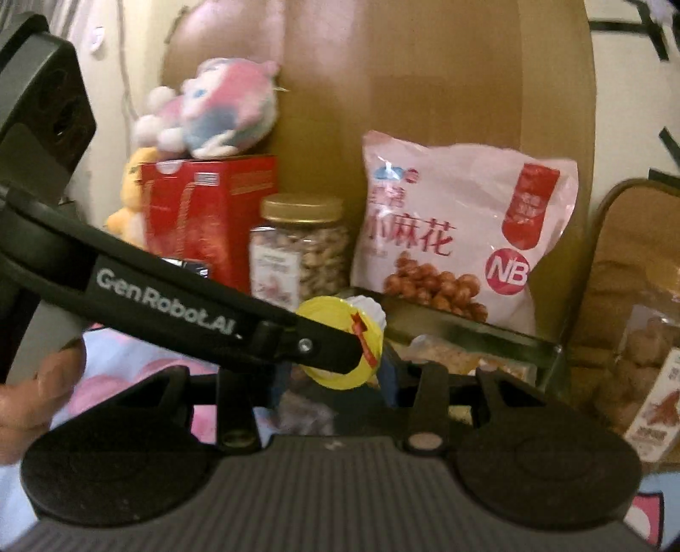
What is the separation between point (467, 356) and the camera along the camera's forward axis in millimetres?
218

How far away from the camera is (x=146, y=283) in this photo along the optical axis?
0.188 feet

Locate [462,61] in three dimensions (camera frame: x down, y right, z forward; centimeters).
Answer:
(-23.0, 14.4, 26.9)

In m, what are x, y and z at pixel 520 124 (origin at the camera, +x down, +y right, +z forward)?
(-0.155, 0.199, 0.262)

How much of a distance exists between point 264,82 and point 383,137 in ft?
0.603

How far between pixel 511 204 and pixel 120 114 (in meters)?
0.825

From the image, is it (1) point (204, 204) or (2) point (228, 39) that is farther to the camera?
(2) point (228, 39)

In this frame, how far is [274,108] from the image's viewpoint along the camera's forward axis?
0.390m

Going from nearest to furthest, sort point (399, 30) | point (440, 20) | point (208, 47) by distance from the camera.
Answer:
point (440, 20)
point (399, 30)
point (208, 47)

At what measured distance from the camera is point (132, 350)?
11.58 inches

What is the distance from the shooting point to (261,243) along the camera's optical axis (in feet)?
1.082

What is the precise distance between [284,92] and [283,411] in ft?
1.327

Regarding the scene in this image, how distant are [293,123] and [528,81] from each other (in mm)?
309

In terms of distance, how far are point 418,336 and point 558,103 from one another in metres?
0.283

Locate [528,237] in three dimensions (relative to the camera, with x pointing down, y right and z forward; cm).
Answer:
(-3.2, 18.5, 25.5)

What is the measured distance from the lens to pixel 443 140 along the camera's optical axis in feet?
1.027

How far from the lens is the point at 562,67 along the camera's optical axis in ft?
0.694

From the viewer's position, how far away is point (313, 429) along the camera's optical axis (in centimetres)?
19.6

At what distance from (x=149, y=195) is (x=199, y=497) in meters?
0.457

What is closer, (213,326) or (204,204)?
(213,326)

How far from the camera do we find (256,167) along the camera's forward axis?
0.363 metres

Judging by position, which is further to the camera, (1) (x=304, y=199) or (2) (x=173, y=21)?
(2) (x=173, y=21)

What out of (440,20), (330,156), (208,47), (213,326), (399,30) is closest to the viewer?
(213,326)
